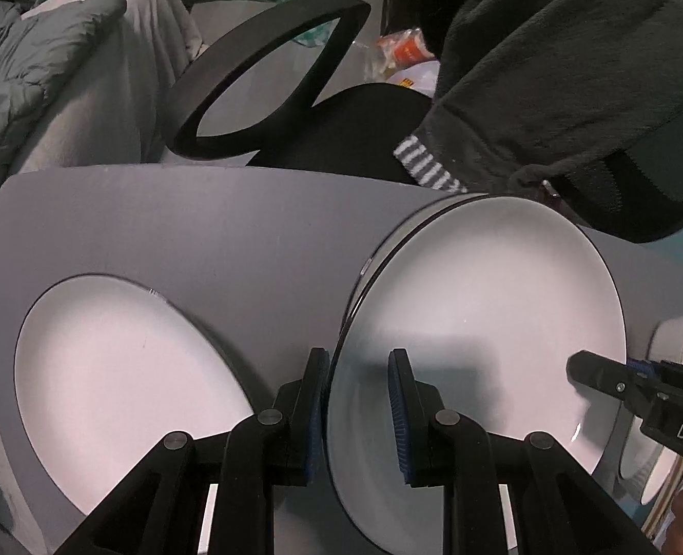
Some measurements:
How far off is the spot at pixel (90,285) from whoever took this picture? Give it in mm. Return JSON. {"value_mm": 125}
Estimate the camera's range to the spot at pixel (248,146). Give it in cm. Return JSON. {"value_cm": 37.2}
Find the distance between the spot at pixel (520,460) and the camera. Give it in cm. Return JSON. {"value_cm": 5.9}
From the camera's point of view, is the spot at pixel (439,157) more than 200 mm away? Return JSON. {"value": true}
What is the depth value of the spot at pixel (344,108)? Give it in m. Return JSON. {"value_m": 0.402}
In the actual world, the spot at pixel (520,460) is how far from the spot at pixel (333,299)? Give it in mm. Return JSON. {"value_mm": 129}
